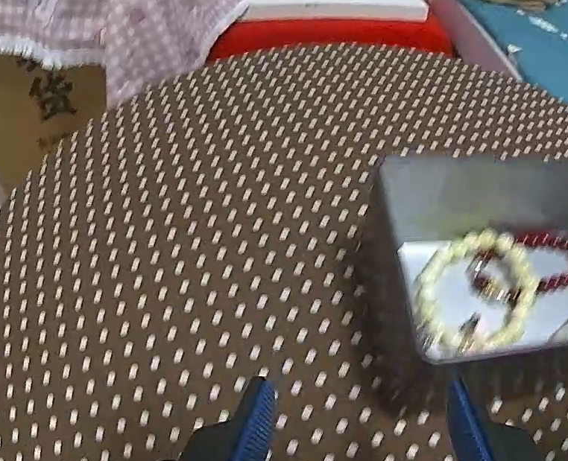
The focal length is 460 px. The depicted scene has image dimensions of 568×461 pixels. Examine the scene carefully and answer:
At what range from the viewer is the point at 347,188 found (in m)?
0.27

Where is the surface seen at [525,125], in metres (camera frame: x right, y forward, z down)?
(0.186, 0.320, -0.087)

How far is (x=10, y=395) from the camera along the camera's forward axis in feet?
0.65

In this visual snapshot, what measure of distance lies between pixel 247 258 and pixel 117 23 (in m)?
0.59

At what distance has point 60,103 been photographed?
834mm

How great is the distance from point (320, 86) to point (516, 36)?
961mm

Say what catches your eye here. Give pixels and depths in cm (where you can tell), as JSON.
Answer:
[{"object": "pale bead bracelet", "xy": [475, 295]}, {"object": "round brown dotted table", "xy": [184, 250], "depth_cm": 24.6}, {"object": "red bead bracelet", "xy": [557, 258]}]

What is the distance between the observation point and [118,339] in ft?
0.70

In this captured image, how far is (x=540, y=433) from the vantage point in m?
0.18

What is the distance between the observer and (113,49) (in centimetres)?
67.0

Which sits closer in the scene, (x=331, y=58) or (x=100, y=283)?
(x=100, y=283)

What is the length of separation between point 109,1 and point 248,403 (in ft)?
2.36

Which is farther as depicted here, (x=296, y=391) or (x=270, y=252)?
(x=270, y=252)

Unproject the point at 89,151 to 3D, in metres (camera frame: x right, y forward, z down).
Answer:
(-0.138, 0.301, -0.057)

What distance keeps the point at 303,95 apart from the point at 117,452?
265 mm

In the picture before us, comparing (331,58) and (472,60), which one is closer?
(331,58)

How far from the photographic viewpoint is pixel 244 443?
0.09 metres

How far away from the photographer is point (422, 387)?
15.8 centimetres
